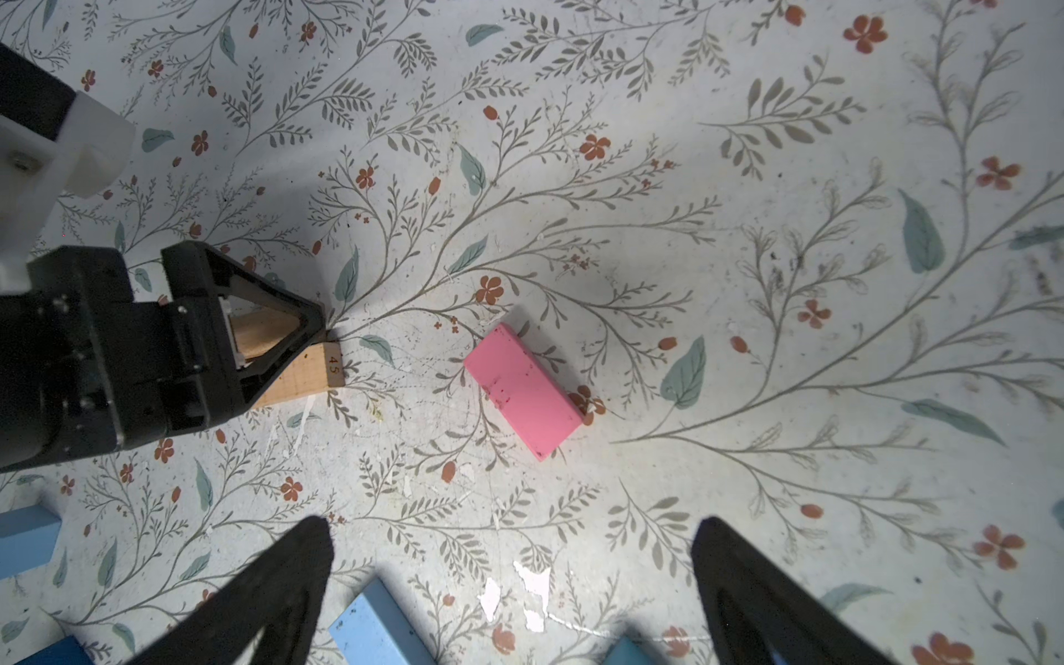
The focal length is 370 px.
Confirm or deny: the pink bar is wider than 0.05 metres. Write 1 for yes and 0 for no. Answer: 0
Find the distance between the pink bar and the camera. Report lengths in meters. Tell me briefly. Answer: 0.179 metres or so.
wondering how long the pink bar is
Report lengths in meters. Tell me briefly. Answer: 0.059 metres, roughly.
